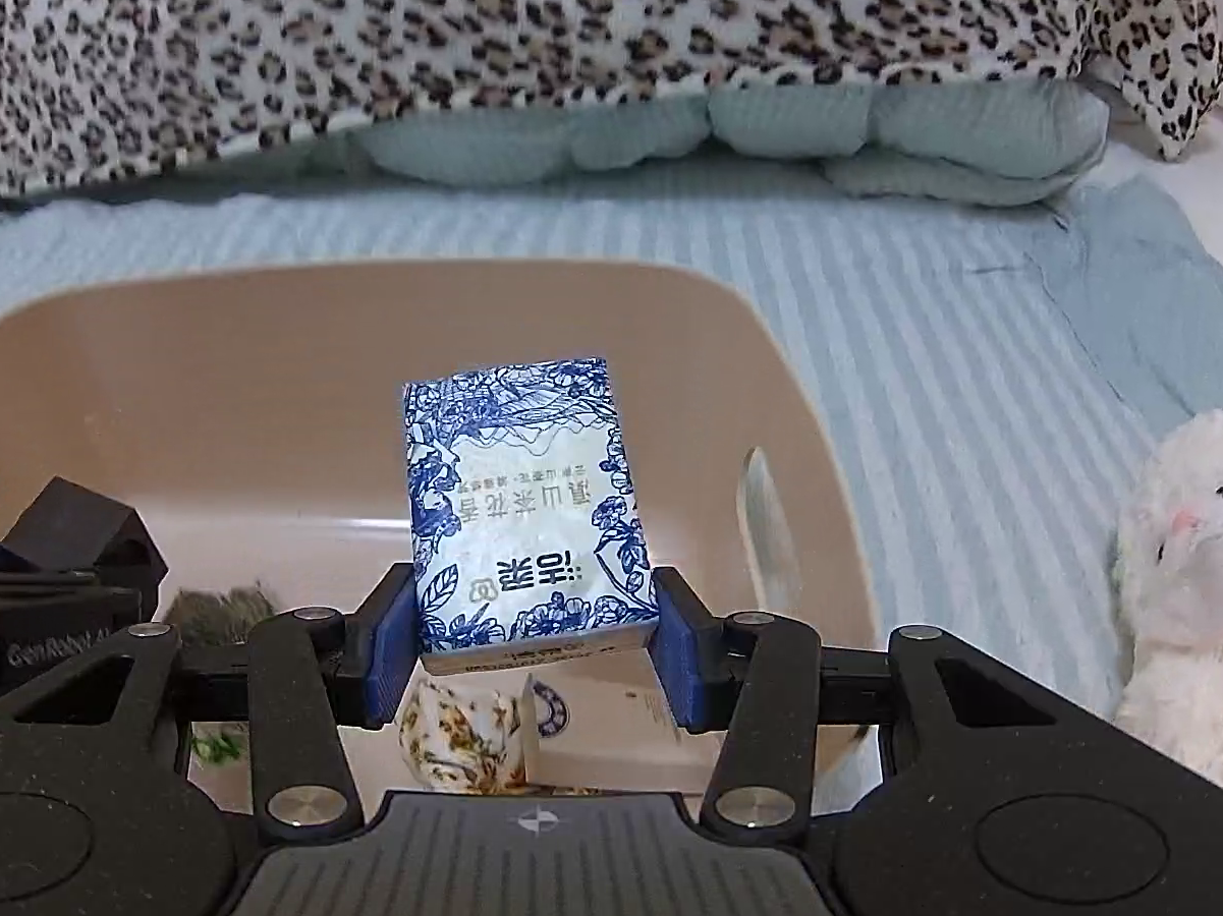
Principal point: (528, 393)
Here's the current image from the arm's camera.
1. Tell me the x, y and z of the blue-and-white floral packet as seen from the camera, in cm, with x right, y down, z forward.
(-0.2, 2.2, 13.4)
